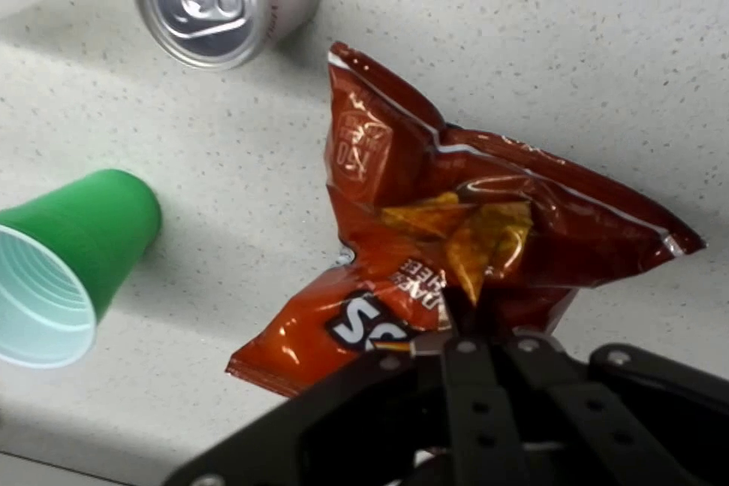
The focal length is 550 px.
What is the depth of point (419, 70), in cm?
31.7
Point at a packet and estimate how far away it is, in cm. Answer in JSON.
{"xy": [437, 215], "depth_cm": 16.3}
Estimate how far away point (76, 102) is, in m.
0.352
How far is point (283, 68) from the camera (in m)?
0.326
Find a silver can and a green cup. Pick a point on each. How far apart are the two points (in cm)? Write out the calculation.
Silver can: at (213, 32), depth ≈ 22.0 cm
Green cup: at (26, 267), depth ≈ 33.7 cm
Difference across the image ≈ 17.6 cm
Depth difference = 33.7 − 22.0 = 11.7 cm
Total distance = √(difference across the image² + depth difference²) = √(17.6² + 11.7²) = 21.1 cm
